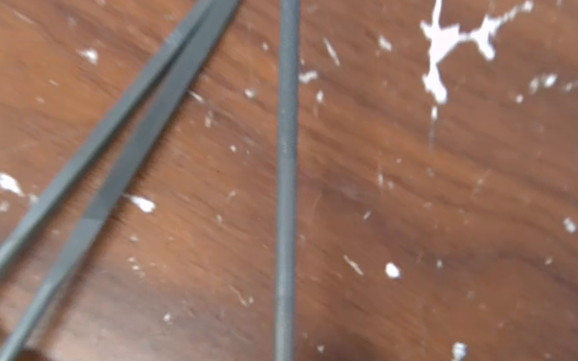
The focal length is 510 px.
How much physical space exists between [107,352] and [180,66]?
7.3 centimetres

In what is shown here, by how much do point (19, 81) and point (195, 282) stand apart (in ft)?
0.238

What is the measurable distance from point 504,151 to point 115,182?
100 mm

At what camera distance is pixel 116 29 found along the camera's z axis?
144 mm

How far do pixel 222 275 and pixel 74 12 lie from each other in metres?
0.081

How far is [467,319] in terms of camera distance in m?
0.125

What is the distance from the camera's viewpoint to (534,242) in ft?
0.425

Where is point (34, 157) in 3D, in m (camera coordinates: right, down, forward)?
(-0.069, -0.006, 0.135)

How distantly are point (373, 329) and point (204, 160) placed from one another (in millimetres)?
59

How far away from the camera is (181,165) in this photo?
0.134m

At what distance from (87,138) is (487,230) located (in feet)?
0.343

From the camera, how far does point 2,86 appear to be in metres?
0.140

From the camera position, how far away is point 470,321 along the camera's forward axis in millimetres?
125

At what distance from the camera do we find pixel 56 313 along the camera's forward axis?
0.408 feet

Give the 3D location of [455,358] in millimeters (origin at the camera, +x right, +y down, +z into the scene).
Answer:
(41, 41, 122)

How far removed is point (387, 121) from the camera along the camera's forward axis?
13.7 cm

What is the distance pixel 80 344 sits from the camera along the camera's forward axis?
0.122 metres

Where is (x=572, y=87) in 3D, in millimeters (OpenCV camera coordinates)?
(72, -21, 139)
